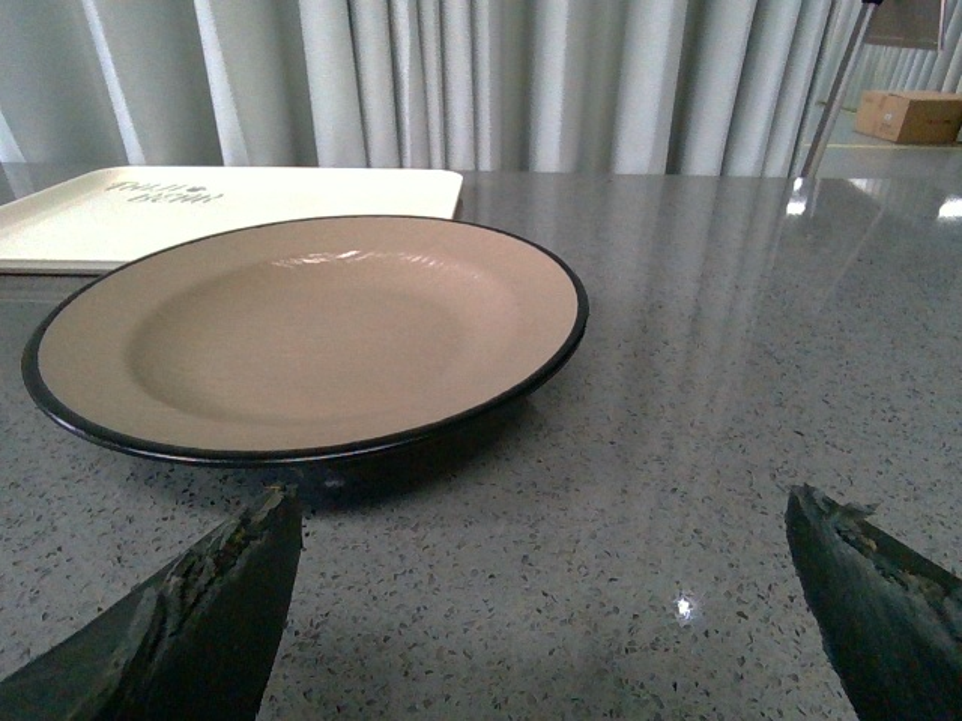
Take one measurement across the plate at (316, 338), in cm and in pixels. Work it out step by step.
Real span ≈ 20.5 cm
Opposite edges: (25, 373), (586, 307)
Apparent span = √((586 − 25)² + (373 − 307)²) = 565 px
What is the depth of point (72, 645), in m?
0.064
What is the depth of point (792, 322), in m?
0.356
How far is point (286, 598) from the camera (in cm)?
9.4
